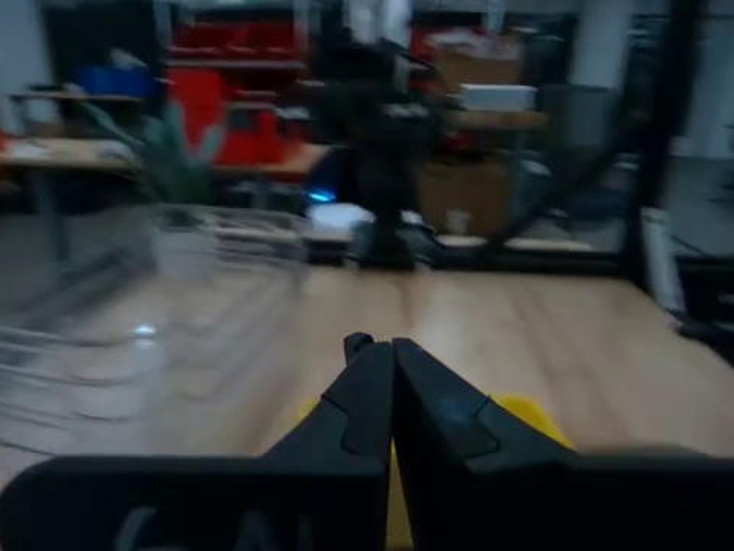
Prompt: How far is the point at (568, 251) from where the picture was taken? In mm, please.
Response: 771

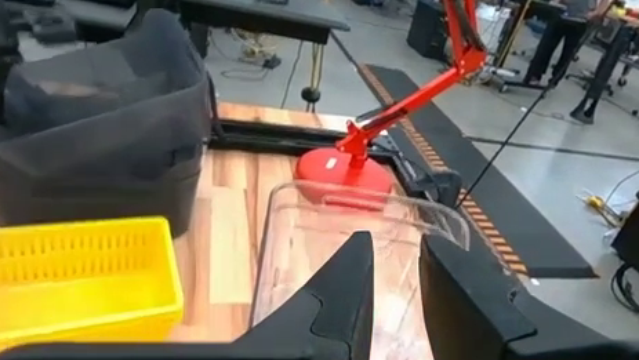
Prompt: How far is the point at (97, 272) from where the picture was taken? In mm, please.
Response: 420

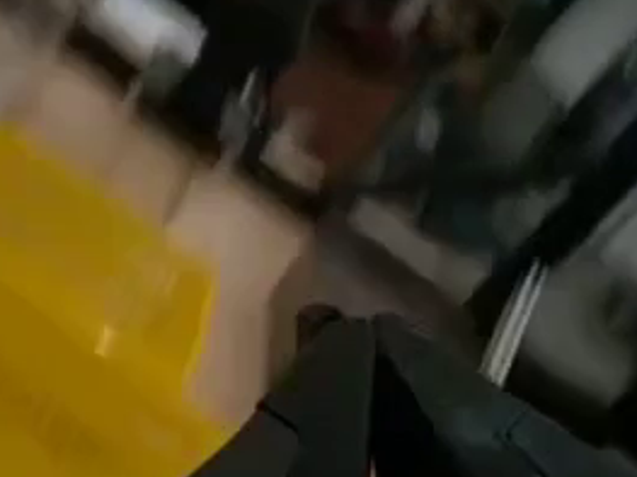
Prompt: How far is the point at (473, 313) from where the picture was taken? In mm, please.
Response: 782

